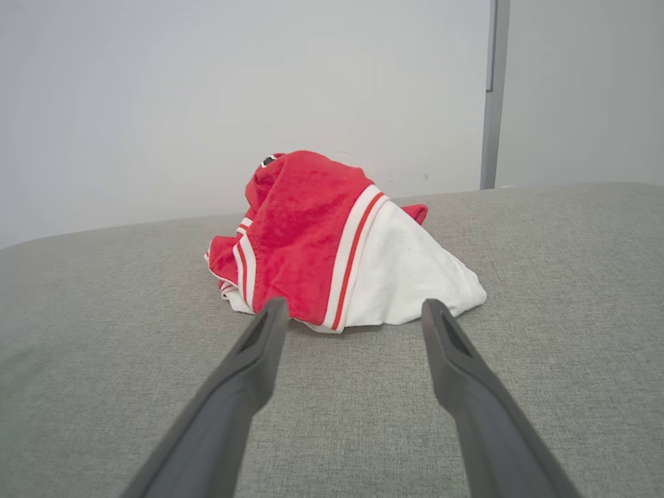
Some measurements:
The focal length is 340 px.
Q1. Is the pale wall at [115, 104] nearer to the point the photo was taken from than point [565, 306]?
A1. no

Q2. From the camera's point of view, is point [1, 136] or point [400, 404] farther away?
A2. point [1, 136]

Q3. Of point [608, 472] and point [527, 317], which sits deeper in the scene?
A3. point [527, 317]

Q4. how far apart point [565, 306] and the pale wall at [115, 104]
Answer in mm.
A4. 741 millimeters

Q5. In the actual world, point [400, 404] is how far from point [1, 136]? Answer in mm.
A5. 884 millimeters

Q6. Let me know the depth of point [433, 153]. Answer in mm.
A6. 617 millimeters

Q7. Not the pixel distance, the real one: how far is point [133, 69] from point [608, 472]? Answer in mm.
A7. 767 millimeters

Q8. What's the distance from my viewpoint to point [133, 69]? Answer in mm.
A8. 591 millimeters

